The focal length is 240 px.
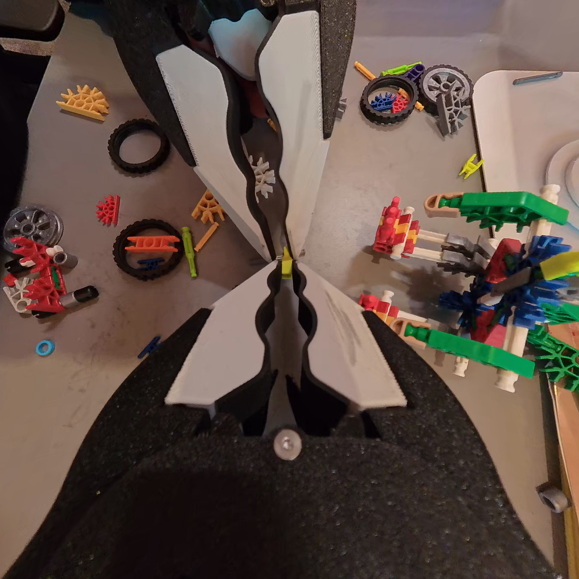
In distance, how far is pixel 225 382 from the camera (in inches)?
2.68

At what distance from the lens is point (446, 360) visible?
0.162 meters

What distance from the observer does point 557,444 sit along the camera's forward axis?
15.1cm

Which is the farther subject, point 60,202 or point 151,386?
point 60,202

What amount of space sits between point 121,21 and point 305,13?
0.070 m

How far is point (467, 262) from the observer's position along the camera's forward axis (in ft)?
0.474

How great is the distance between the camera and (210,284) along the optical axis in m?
0.171

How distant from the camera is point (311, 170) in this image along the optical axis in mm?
115

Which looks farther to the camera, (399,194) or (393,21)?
(393,21)

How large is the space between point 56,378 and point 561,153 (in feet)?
1.291

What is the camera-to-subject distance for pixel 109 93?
8.03 inches

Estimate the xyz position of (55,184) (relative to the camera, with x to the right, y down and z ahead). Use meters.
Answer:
(-0.179, -0.080, 0.186)

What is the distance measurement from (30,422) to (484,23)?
1.563 feet

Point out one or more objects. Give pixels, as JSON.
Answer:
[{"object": "colourful built model", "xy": [501, 282]}]

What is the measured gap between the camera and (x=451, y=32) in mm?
220

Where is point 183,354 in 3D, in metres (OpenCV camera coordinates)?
(-0.033, 0.021, 0.076)

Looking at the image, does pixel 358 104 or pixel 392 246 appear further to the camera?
pixel 358 104

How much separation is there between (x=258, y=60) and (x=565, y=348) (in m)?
0.229
